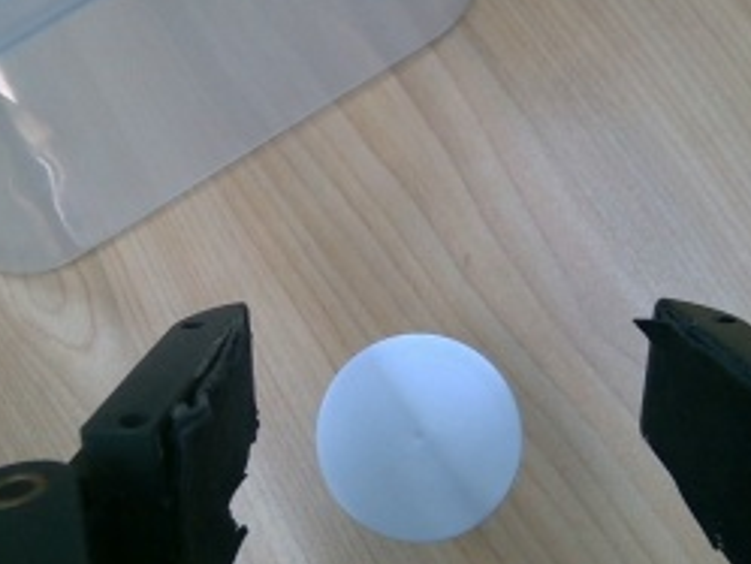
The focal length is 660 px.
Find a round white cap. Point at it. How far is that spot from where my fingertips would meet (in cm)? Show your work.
Where the fingertips would meet: pixel (448, 337), depth: about 11.2 cm
Round white cap: pixel (417, 435), depth: about 12.7 cm
Forward = object depth - fingertip depth = 12.7 - 11.2 = 1.5 cm
Right of the fingertips: about -0.5 cm
Down from the fingertips: about 2.0 cm
Distance = sqrt(forward^2 + right^2 + down^2) = sqrt(1.5^2 + (-0.5)^2 + 2.0^2) = 2.5 cm
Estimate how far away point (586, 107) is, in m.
0.192
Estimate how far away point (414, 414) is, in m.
0.128
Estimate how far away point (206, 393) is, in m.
0.077
